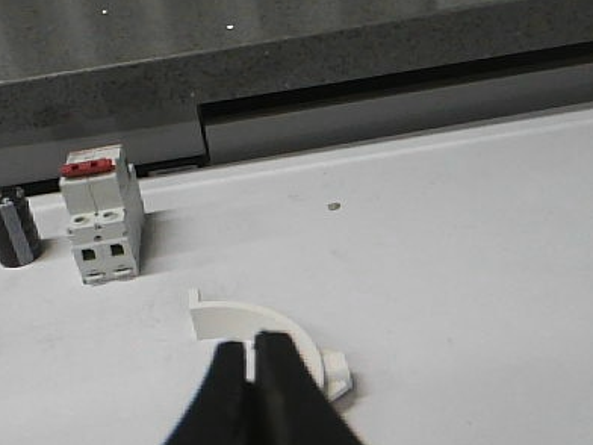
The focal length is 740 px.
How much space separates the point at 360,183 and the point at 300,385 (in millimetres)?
435

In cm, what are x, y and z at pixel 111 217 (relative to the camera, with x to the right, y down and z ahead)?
(-11.1, -0.3, 44.1)

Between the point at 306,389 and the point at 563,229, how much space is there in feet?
1.279

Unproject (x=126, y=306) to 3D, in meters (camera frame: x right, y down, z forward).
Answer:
(-0.100, 0.049, 0.435)

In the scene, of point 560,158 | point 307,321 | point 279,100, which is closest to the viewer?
point 307,321

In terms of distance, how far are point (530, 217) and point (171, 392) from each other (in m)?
0.243

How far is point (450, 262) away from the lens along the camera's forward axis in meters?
0.436

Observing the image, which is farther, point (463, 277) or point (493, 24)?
point (493, 24)

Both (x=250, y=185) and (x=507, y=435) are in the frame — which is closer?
(x=507, y=435)

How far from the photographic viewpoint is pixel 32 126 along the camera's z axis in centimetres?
53.5

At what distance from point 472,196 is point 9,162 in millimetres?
343

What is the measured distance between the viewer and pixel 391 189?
514 millimetres

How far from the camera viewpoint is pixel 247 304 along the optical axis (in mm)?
391

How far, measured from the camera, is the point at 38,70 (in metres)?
0.529

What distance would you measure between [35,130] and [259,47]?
0.181m

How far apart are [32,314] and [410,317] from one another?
221mm

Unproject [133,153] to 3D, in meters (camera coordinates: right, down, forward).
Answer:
(-0.127, -0.054, 0.571)

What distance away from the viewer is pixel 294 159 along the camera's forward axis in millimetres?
571

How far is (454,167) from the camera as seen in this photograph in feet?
1.741

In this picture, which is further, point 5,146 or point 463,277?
point 5,146

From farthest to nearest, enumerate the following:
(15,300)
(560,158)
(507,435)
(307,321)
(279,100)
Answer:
(279,100)
(560,158)
(15,300)
(307,321)
(507,435)

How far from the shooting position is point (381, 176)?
1.746 feet

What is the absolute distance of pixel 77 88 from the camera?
1.717ft
